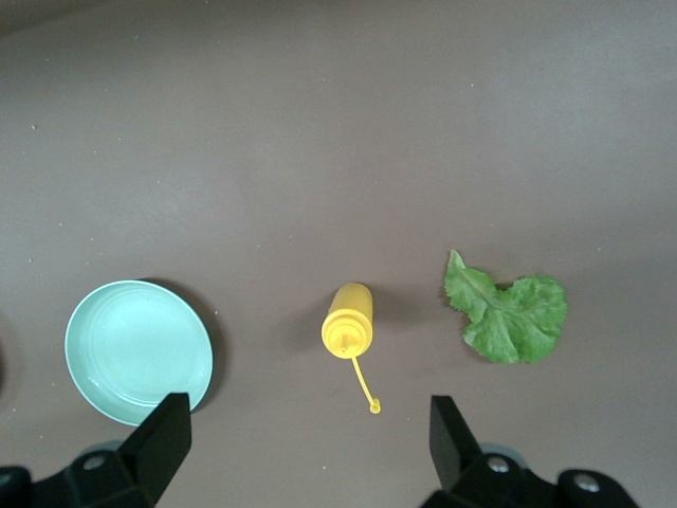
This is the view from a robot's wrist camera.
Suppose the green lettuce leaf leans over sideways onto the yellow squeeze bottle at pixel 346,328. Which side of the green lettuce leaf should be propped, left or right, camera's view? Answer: Left
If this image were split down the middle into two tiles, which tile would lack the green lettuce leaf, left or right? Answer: Left
